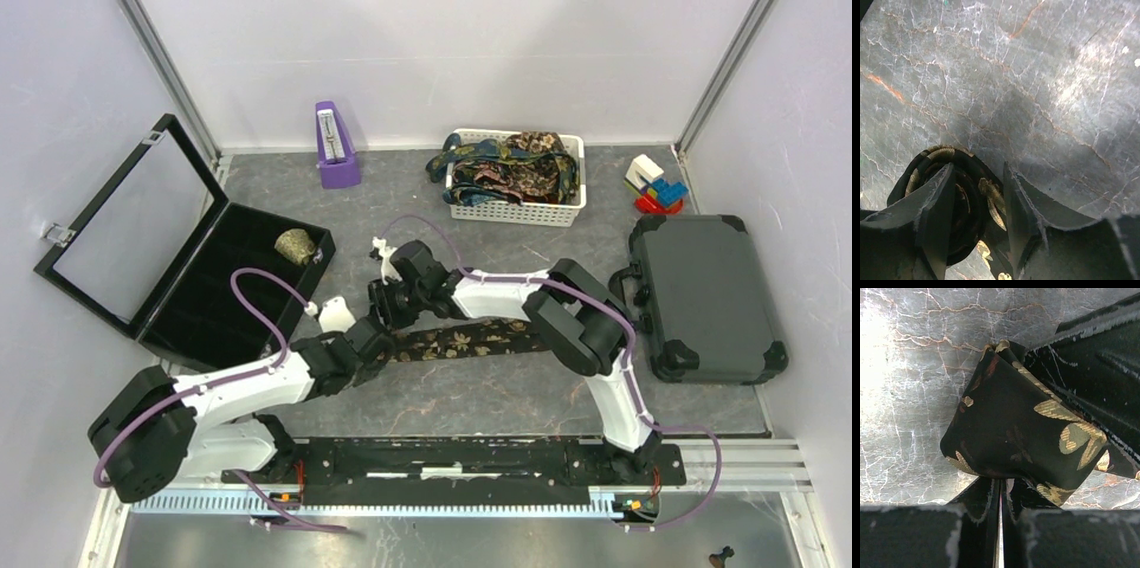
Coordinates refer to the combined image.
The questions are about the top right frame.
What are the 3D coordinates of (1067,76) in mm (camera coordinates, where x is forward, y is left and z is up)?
(124, -32, 31)

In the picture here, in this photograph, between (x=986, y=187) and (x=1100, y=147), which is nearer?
(x=1100, y=147)

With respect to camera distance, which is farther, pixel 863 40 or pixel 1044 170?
pixel 863 40

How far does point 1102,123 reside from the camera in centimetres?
12.0

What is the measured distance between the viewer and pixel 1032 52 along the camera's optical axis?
5.15 inches

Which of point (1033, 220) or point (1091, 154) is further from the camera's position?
point (1091, 154)

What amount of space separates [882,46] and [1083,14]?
0.523 feet

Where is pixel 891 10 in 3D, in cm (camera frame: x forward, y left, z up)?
(18.4, 8.2, 9.8)

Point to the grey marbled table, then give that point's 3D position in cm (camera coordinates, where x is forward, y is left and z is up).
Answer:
[1062, 70], at (12.5, -3.0, 3.4)

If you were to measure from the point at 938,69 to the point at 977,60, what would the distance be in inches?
1.36

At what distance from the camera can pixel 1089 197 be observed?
13.0 cm

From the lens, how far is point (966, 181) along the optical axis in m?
0.153

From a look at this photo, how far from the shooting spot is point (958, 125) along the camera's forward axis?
6.69 inches

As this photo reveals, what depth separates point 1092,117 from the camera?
122mm

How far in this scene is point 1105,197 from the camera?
12.6 centimetres

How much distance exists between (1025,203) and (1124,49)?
0.252 ft

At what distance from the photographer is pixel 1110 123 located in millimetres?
118

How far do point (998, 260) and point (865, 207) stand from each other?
19.3cm
